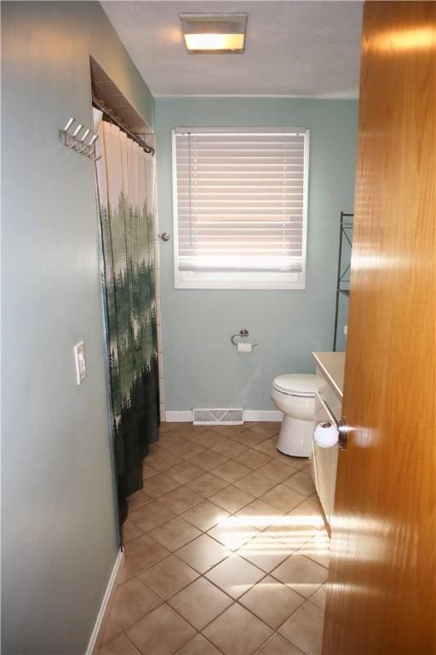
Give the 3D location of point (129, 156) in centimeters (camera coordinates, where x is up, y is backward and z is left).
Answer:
(92, -249, 48)

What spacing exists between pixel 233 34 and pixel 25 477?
6.66ft

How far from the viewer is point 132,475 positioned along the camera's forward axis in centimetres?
246

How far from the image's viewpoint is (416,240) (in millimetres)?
736

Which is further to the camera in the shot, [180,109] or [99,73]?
[180,109]

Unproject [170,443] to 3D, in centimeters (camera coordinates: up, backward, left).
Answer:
(-82, -332, 34)

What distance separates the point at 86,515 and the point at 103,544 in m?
0.31

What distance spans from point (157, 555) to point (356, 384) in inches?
61.4

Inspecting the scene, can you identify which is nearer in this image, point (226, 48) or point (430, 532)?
point (430, 532)

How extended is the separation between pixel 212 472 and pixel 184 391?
2.79 ft

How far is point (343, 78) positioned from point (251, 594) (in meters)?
2.83

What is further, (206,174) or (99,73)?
(206,174)

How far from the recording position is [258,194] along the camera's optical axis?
3.34 metres

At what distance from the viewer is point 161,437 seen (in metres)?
3.42

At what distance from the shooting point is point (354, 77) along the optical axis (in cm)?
279

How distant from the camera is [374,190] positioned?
97cm

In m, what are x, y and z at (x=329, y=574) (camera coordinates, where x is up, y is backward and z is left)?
(-0.73, -1.37, -0.33)

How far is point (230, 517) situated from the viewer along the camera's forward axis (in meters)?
2.47

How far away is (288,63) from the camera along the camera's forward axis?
101 inches

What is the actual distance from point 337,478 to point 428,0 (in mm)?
1107

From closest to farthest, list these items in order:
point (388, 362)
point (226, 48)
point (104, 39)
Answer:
point (388, 362)
point (104, 39)
point (226, 48)

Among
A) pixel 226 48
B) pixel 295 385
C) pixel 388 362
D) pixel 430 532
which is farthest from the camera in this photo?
pixel 295 385

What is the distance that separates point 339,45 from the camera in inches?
90.8
